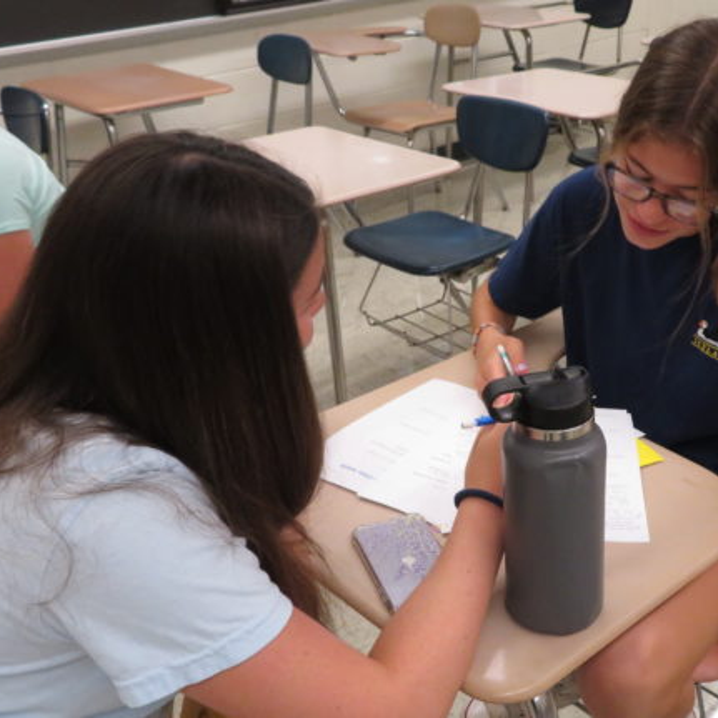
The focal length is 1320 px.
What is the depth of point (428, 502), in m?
1.483
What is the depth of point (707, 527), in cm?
145.8
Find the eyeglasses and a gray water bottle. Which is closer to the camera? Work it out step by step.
Eyeglasses: pixel (648, 192), depth ≈ 158.7 cm
Gray water bottle: pixel (553, 500), depth ≈ 118.3 cm
Depths: 118.3 < 158.7
Closer to the camera: gray water bottle
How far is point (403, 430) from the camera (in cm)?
162.5
